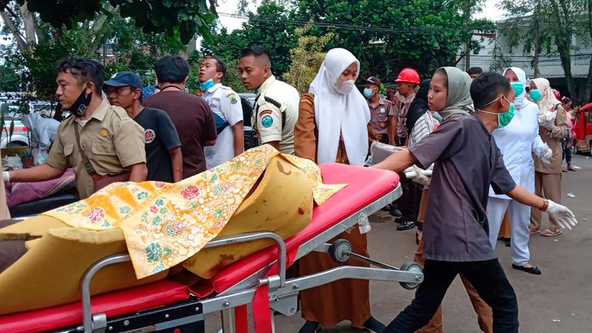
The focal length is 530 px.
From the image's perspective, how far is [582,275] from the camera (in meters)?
4.73

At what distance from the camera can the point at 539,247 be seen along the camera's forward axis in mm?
5633

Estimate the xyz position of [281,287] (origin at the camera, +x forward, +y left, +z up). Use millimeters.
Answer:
(2107, 57, -479)

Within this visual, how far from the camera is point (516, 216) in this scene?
4.66m

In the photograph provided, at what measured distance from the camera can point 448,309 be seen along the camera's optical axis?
4.00m

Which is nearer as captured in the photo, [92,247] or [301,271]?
[92,247]

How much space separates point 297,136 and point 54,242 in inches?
81.8

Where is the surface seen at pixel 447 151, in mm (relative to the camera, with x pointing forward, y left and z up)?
(2727, -778, 77)

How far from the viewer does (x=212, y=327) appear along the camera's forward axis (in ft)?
12.3

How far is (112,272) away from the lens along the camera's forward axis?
5.86ft

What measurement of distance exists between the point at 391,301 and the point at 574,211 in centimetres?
451

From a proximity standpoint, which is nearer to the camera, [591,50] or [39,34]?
[39,34]

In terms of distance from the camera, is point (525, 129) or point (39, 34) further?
point (39, 34)

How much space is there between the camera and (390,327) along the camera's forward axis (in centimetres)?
285

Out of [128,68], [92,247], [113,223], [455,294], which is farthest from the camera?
[128,68]

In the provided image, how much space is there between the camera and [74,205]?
2078mm

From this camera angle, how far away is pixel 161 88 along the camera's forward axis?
4.23m

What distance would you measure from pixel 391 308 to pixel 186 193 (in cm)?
238

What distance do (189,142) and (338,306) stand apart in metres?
1.63

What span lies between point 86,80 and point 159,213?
4.39 ft

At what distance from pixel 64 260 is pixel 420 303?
1.86 m

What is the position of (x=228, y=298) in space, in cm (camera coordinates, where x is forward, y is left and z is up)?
(197, 25, -49)

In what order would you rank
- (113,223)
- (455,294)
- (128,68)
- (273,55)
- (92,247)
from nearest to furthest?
(92,247) < (113,223) < (455,294) < (128,68) < (273,55)
